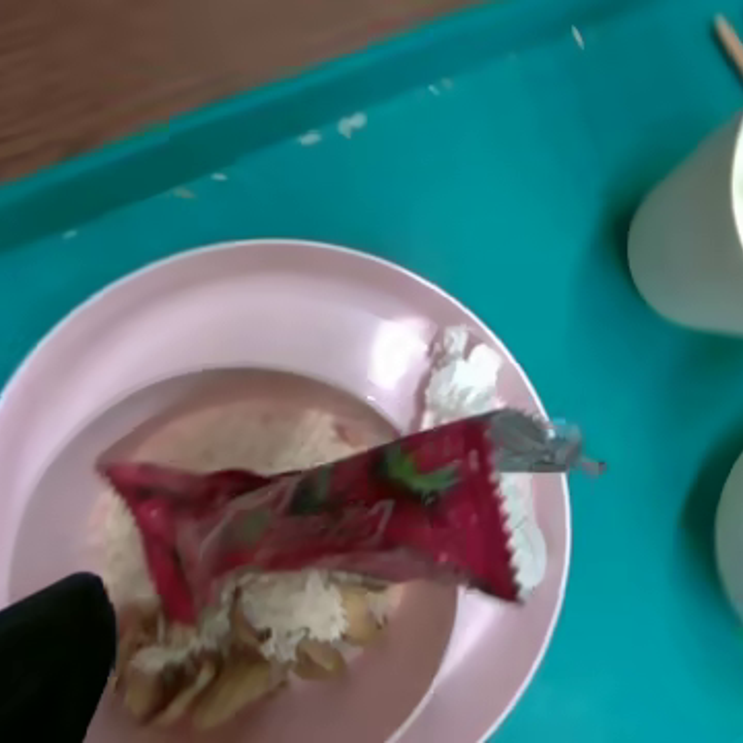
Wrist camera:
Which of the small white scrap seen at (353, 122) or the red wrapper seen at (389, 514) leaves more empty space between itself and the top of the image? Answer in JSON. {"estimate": "the red wrapper"}
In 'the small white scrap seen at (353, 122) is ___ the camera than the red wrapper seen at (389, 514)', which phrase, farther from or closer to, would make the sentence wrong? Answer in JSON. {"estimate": "closer to"}
